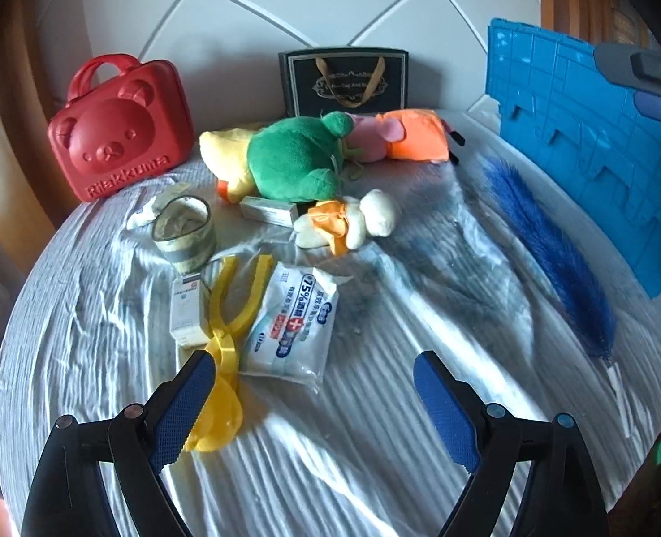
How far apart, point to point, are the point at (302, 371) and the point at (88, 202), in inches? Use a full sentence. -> Going straight from the point at (302, 371) to the point at (88, 202) covers 23.2 inches.
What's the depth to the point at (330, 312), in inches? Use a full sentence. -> Judging by eye, the point at (330, 312) is 8.7 inches from the camera.
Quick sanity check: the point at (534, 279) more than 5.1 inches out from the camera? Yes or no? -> Yes.
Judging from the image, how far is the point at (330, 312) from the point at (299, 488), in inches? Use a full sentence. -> The Euclidean distance from the point at (330, 312) to the point at (299, 488) measures 5.5 inches.
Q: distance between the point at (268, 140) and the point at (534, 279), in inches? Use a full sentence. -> The vector from the point at (268, 140) to the point at (534, 279) has a length of 13.5 inches.
